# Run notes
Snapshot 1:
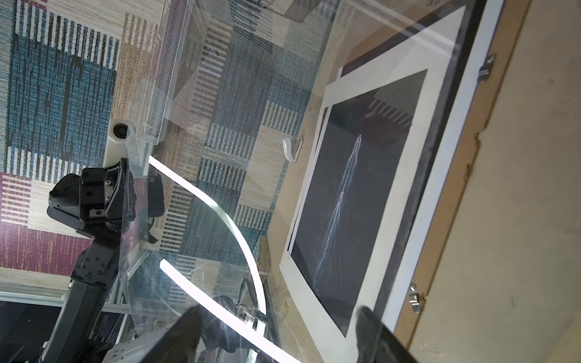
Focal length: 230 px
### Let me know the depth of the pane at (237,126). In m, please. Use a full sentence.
Seen from the camera, the pane at (237,126) lies at a depth of 0.702 m.

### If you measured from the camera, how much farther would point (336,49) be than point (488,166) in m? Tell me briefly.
The range offset of point (336,49) beyond point (488,166) is 0.360 m.

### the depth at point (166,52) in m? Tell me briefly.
The depth at point (166,52) is 0.584 m.

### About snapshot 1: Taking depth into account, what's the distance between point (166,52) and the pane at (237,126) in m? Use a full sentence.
Measured in 3D, the distance from point (166,52) to the pane at (237,126) is 0.251 m.

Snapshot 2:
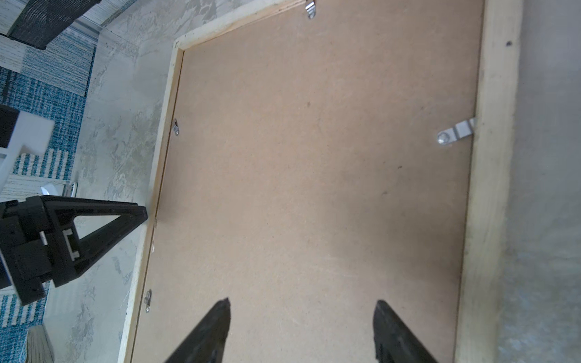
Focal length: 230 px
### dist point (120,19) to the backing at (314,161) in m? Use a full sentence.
Measured in 3D, the distance from point (120,19) to the backing at (314,161) is 0.594 m.

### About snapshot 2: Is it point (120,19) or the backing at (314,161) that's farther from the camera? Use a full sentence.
When point (120,19) and the backing at (314,161) are compared by camera distance, the farther is point (120,19).

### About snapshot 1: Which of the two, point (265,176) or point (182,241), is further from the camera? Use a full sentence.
As for point (265,176) and point (182,241), the farther away is point (265,176).

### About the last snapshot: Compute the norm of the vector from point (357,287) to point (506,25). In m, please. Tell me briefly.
The 3D distance between point (357,287) and point (506,25) comes to 0.169 m.

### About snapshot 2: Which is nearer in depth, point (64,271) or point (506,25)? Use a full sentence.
Checking point (64,271) against point (506,25), the one with less depth is point (506,25).

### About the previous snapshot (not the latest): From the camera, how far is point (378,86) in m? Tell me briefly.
The distance between the lens and point (378,86) is 0.347 m.

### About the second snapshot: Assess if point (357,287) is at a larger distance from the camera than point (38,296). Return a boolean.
False

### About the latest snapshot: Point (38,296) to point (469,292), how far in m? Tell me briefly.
The 3D distance between point (38,296) and point (469,292) comes to 0.308 m.

